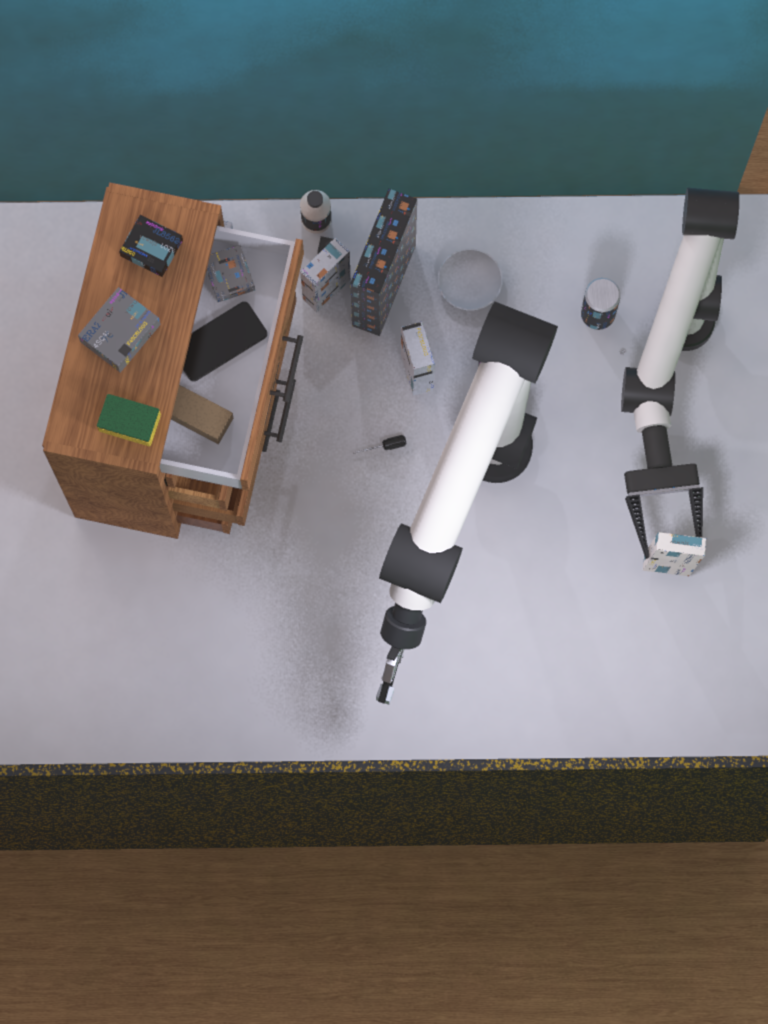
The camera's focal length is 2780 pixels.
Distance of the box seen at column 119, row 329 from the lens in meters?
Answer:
around 4.69 m
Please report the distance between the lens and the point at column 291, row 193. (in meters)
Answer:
around 6.27 m
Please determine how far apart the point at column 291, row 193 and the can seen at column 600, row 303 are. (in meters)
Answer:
around 1.33 m
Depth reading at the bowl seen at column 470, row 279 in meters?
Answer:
around 5.27 m
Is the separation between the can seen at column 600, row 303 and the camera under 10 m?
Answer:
yes
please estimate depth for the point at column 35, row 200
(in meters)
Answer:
around 6.30 m
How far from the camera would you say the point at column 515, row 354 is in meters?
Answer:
around 4.53 m
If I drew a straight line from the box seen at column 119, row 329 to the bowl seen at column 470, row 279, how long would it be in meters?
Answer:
around 0.85 m
